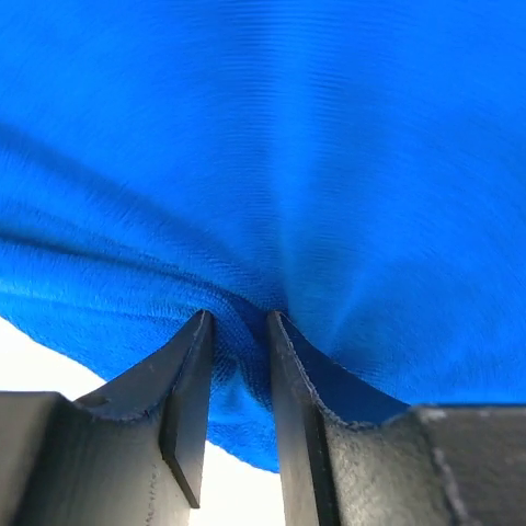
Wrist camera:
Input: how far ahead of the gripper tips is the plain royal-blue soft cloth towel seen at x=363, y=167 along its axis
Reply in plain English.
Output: The plain royal-blue soft cloth towel lies ahead of the gripper tips, along the gripper axis, by 2.4 centimetres.
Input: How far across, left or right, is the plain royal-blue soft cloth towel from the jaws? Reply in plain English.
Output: The side-to-side move that centers the gripper on the plain royal-blue soft cloth towel is 3.7 centimetres to the right.
